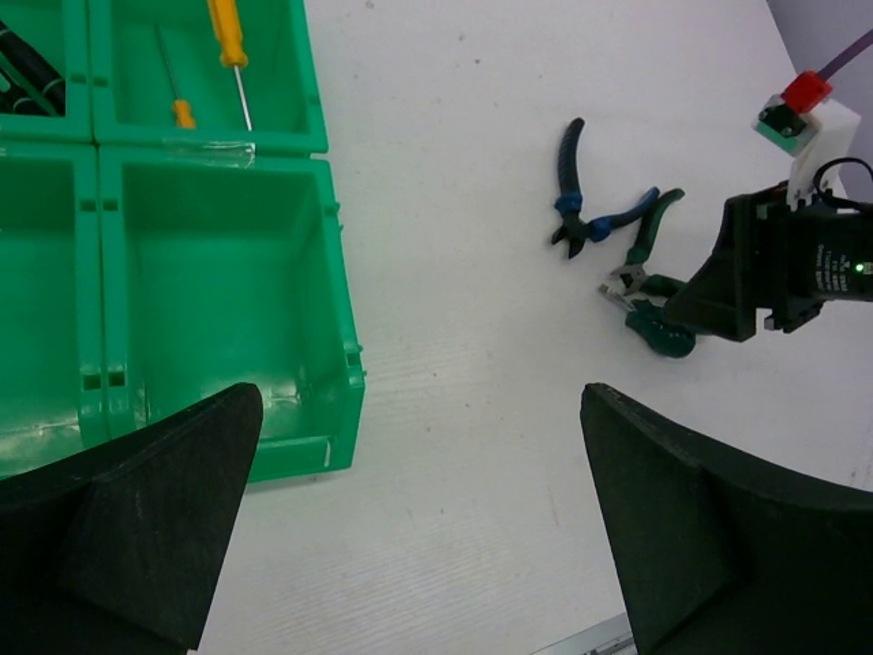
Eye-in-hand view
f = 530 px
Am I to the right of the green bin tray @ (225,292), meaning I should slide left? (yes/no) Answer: Yes
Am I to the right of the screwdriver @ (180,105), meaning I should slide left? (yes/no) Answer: Yes
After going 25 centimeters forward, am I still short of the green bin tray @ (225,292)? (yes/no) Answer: No
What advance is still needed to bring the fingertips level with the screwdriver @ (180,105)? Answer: Around 26.1 centimeters forward.
